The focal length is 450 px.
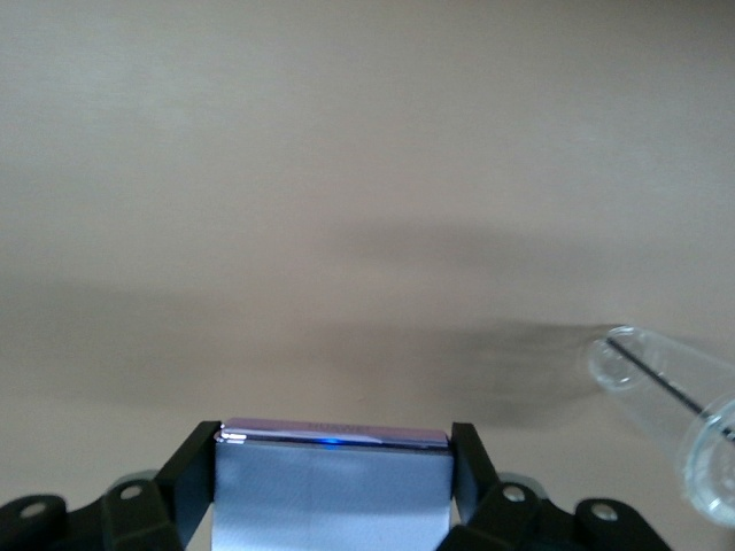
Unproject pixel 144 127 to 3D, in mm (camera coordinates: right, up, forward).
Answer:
(-164, 108, 320)

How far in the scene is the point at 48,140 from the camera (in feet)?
1.039

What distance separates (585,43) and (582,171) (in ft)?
0.311

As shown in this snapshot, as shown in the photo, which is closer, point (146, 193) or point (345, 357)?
point (146, 193)

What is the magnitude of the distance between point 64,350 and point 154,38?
0.251 meters

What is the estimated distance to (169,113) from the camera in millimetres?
319

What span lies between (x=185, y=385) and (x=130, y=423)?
60 mm

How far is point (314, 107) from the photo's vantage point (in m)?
0.326

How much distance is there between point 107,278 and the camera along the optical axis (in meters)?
0.344

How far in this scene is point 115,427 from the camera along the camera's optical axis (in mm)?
376

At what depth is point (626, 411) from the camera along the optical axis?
41.6 centimetres

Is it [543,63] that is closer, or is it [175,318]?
[543,63]

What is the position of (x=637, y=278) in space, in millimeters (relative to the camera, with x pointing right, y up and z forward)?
(232, -1, 382)

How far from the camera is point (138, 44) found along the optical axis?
12.07 inches

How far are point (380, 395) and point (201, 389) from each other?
6.01 inches

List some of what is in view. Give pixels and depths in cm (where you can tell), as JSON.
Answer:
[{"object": "phone", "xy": [333, 488], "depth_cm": 13.5}, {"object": "clear glass tube", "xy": [679, 408]}]

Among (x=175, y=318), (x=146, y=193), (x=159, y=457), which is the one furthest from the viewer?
(x=159, y=457)

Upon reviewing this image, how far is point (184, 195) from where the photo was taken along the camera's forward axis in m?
0.334
